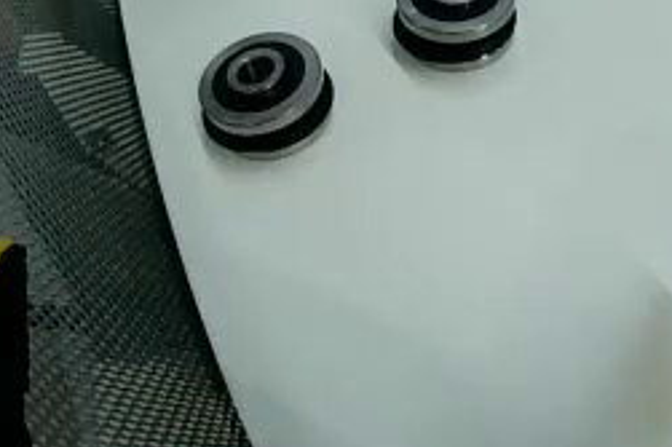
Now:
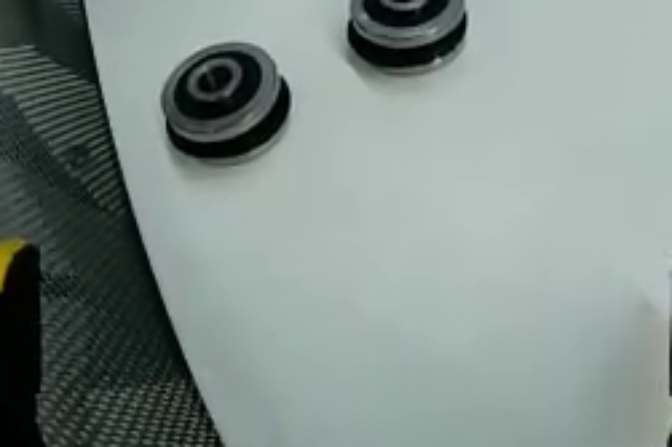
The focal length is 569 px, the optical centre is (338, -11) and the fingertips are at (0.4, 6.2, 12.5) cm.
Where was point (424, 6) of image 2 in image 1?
[473, 1]
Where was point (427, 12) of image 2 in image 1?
[476, 7]
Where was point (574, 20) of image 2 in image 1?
[623, 12]
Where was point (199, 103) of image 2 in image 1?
[238, 94]
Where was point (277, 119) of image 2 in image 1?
[319, 113]
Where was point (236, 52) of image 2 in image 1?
[279, 43]
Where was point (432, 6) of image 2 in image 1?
[482, 1]
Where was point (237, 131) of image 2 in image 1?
[278, 125]
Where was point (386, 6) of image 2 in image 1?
[435, 0]
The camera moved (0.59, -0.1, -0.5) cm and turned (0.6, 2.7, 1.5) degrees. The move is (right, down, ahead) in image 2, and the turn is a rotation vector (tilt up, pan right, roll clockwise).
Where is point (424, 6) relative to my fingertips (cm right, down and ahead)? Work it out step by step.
Match in image 1: (473, 1)
Lens distortion: too large to triangulate
Depth by eye ≈ 19.5 cm
Right of the camera = (x - centre x) * depth / focal length = (424 - 338) * 19.5 / 569 = 2.9 cm
Down from the camera = (y - centre y) * depth / focal length = (6 - (-11)) * 19.5 / 569 = 0.6 cm
Offset = (right, down, depth) - fingertips = (2.9, 0.6, 19.5) - (0.4, 6.2, 12.5) = (2.5, -5.6, 7.0) cm
Between the fingers? no
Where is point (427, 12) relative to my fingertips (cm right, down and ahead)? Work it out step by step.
Match in image 1: (476, 7)
Lens distortion: too large to triangulate
Depth by eye ≈ 19.4 cm
Right of the camera = (x - centre x) * depth / focal length = (427 - 338) * 19.4 / 569 = 3.0 cm
Down from the camera = (y - centre y) * depth / focal length = (12 - (-11)) * 19.4 / 569 = 0.8 cm
Offset = (right, down, depth) - fingertips = (3.0, 0.8, 19.4) - (0.4, 6.2, 12.5) = (2.6, -5.4, 6.9) cm
Between the fingers? no
